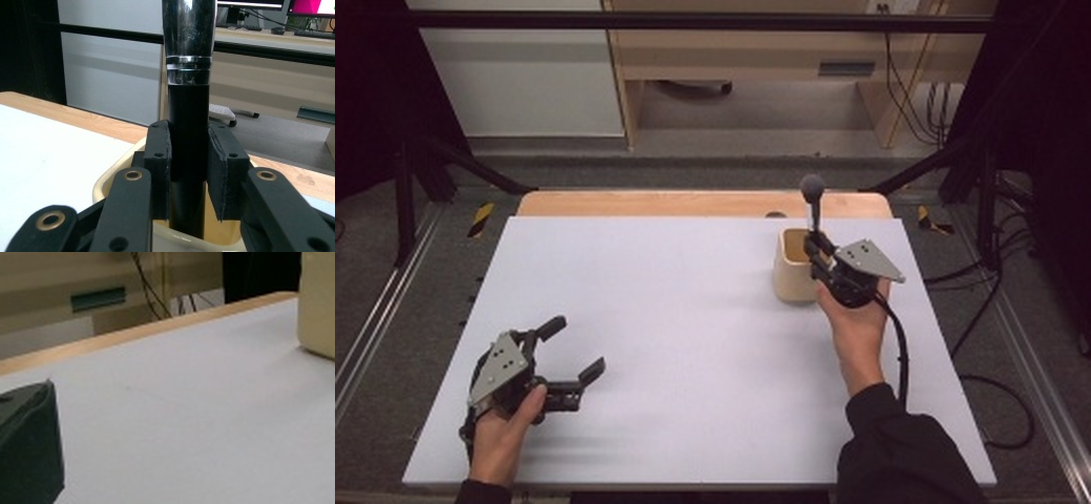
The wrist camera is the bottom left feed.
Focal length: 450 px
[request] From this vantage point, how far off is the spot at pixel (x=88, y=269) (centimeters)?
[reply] 157.9
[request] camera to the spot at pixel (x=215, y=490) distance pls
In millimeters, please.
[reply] 258
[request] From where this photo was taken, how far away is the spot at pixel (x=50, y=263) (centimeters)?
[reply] 150.0
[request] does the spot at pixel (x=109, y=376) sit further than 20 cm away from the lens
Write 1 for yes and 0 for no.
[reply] 1
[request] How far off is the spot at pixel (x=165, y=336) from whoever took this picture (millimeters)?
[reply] 512
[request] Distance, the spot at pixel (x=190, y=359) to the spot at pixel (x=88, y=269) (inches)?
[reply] 48.2
